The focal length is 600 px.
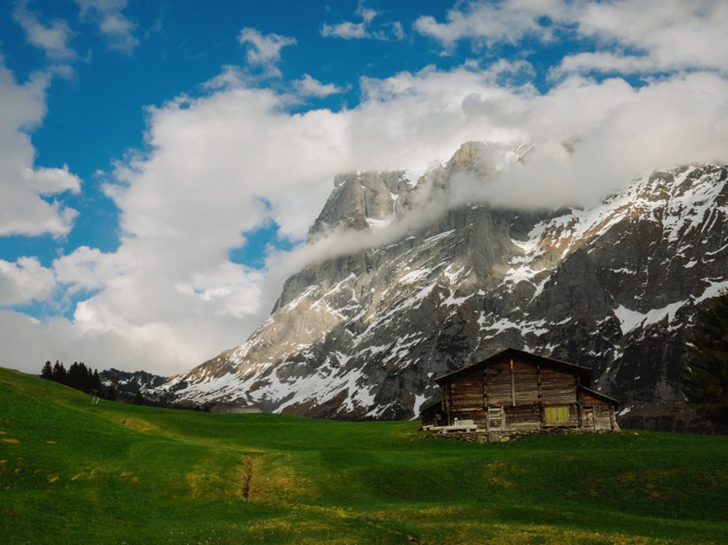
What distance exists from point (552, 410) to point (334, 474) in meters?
31.1

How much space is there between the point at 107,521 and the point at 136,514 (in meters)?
2.53

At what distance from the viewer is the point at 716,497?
32.4 m

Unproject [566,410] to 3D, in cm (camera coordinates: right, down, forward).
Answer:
(2114, 1454, 6326)

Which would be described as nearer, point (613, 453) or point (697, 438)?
point (613, 453)

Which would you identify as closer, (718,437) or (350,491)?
(350,491)

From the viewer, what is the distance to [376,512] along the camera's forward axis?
106ft

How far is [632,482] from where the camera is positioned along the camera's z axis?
36.0m

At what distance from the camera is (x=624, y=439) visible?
52978 mm

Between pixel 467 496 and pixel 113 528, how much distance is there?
20.3 m

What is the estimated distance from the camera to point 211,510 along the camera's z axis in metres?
34.5

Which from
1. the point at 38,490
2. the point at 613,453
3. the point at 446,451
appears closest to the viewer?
the point at 38,490

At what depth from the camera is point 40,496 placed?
3295 centimetres

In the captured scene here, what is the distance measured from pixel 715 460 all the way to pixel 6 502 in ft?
132

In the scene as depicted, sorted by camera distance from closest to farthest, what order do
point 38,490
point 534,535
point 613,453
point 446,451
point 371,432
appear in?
point 534,535 → point 38,490 → point 613,453 → point 446,451 → point 371,432

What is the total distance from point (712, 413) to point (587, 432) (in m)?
16.1

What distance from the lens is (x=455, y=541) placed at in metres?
25.8

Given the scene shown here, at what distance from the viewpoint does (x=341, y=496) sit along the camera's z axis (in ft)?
124

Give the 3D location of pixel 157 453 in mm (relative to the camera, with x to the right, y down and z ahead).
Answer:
(-15790, 13851, 45675)

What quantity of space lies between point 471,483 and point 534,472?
422 cm

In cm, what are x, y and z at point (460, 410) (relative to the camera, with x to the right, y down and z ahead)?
(1044, 1501, 6512)

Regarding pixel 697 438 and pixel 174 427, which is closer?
pixel 697 438

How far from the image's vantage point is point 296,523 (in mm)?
29585
